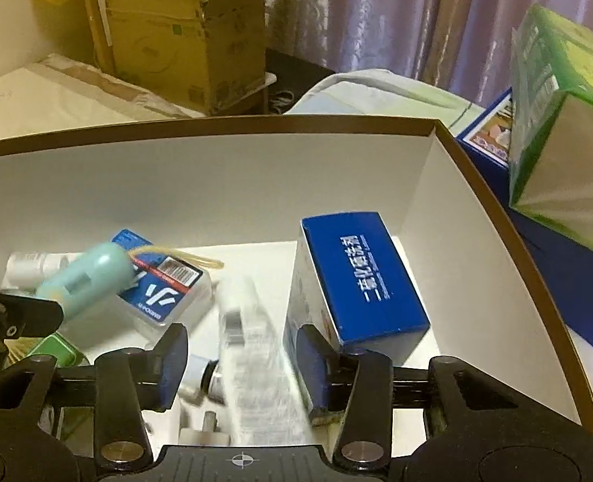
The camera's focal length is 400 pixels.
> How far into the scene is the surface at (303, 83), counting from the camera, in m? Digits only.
1.444
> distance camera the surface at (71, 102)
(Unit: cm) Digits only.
98.0
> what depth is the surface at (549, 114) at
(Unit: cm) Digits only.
19.8
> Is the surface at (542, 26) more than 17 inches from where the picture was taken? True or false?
False.
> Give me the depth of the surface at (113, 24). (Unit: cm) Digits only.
99.2
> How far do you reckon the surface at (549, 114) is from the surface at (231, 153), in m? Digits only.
0.201
